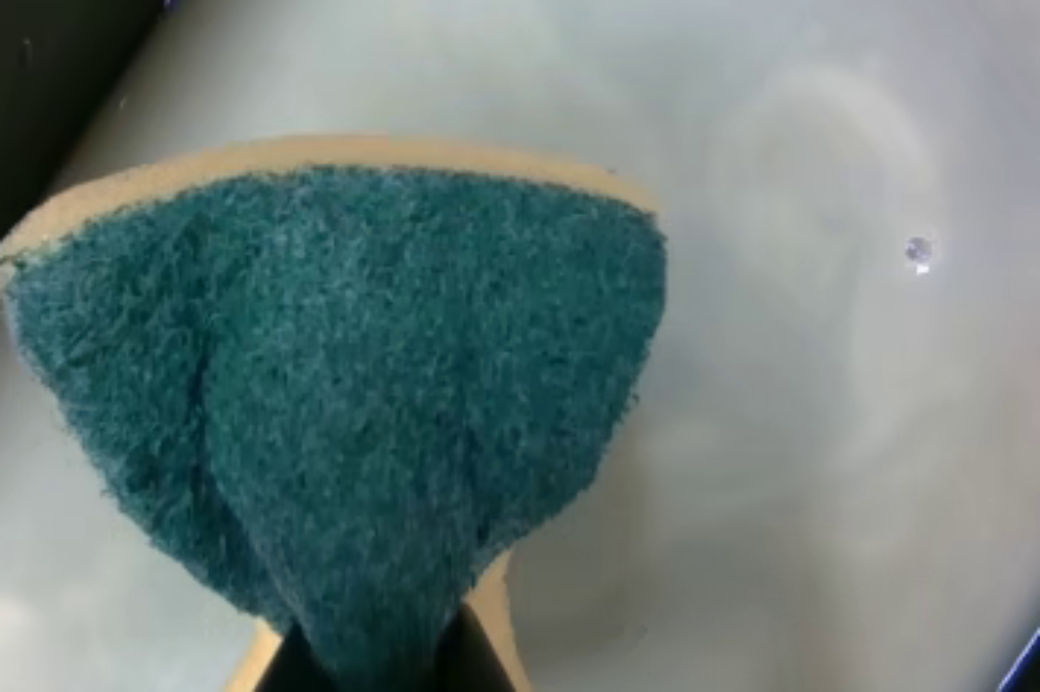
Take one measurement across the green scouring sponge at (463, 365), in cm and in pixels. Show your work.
Actual size ≈ 4.9 cm
Edges: (177, 559), (658, 234)
Size in pixels = √((658 − 177)² + (559 − 234)²) = 581 px
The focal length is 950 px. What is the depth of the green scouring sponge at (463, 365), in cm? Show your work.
Depth = focal length × actual size ÷ size in pixels = 950 × 4.9 ÷ 581 = 8.0 cm
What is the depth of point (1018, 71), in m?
0.15
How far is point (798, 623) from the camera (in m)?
0.15
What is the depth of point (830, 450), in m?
0.15
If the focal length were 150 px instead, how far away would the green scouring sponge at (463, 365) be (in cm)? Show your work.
Depth = focal length × actual size ÷ size in pixels = 150 × 4.9 ÷ 581 = 1.3 cm
